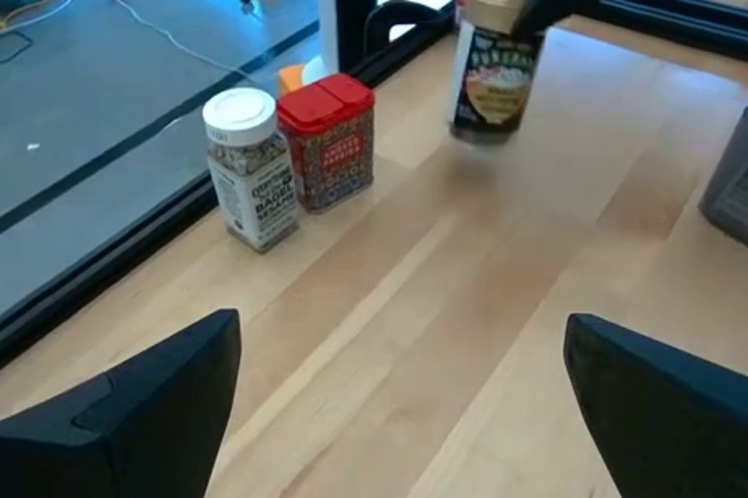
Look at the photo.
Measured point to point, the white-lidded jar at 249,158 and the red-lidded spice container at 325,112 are 6.8 cm apart.
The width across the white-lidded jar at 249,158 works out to 5.2 cm.
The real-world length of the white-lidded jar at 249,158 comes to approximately 11.3 cm.
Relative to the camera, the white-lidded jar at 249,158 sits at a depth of 32.4 cm.
